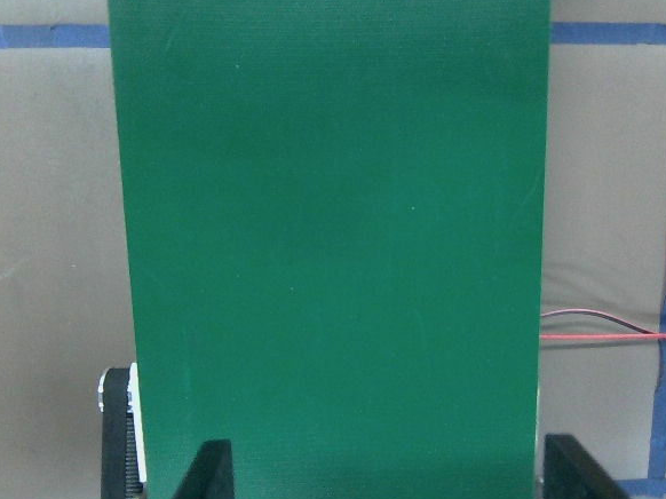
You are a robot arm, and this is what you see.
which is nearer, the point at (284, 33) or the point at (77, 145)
Of the point at (284, 33) and the point at (77, 145), the one in front from the camera's view is the point at (284, 33).

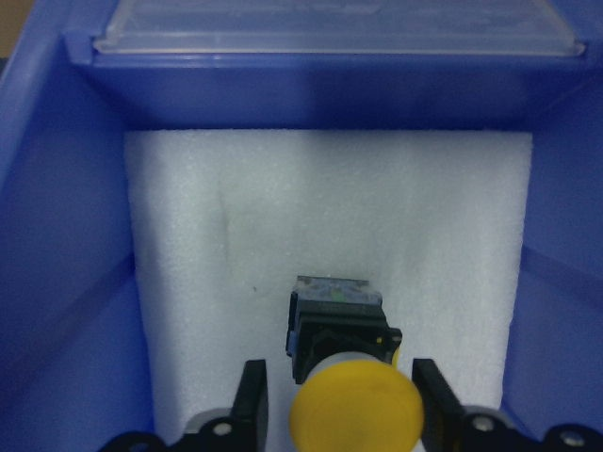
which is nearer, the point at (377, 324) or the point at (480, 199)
Of the point at (377, 324) and the point at (480, 199), the one in front from the camera's view is the point at (377, 324).

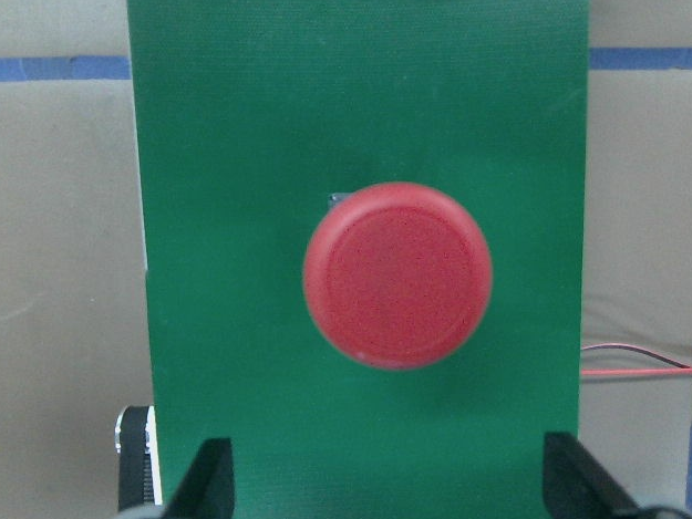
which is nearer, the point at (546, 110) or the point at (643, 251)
Of the point at (546, 110) and the point at (643, 251), the one in front from the camera's view is the point at (546, 110).

